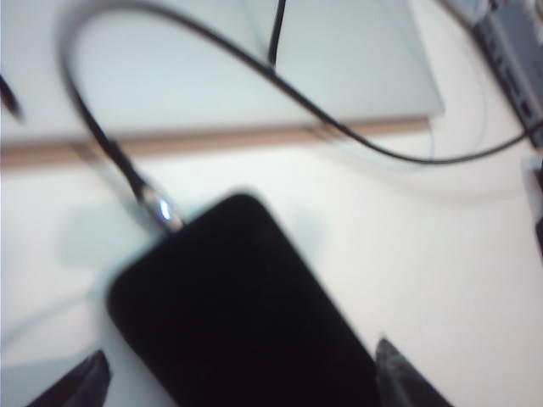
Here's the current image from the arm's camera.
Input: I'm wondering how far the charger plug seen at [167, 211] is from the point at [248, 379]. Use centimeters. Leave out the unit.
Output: 7.6
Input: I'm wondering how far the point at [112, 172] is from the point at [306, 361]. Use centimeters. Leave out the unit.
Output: 11.8
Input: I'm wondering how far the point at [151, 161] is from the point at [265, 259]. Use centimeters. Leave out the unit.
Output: 6.7
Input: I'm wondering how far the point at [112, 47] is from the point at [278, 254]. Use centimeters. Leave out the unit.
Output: 11.4
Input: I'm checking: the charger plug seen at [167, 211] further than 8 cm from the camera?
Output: Yep.
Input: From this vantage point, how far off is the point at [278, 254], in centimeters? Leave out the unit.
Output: 17.8
